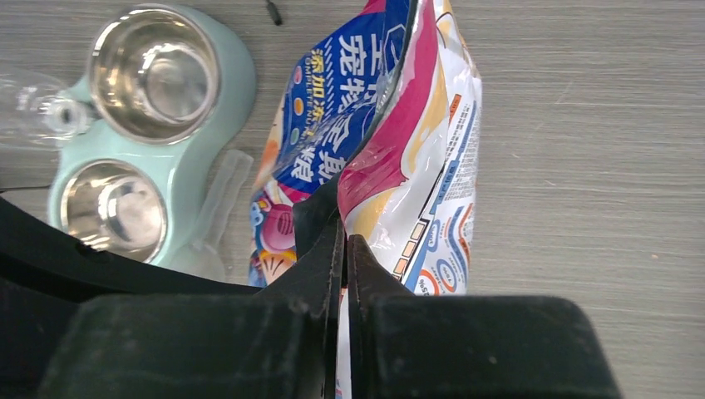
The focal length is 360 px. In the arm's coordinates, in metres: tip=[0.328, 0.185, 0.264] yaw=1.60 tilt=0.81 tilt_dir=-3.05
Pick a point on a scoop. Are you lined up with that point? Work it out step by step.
Scoop: at (197, 261)
Going straight down, the gripper lands at: (367, 198)
Gap right in the picture ~ -0.192 m
Gap up in the picture ~ -0.073 m
Picture right, in the arm's axes = (cos(yaw), sin(yaw)) = (cos(1.60), sin(1.60)) = (-0.029, 1.000)
Picture up, in the arm's axes = (-sin(yaw), cos(yaw)) = (-1.000, -0.029)
Move = gap right * picture right + gap up * picture up = -0.192 * (-0.029, 1.000) + (-0.073) * (-1.000, -0.029) = (0.079, -0.190) m
Target = tip + move = (0.328, 0.185) + (0.079, -0.190) = (0.407, -0.005) m
Length of the move = sqrt(0.079**2 + (-0.190)**2) = 0.206 m
Lined up (within 0.02 m)? 0.206 >= 0.02, so no
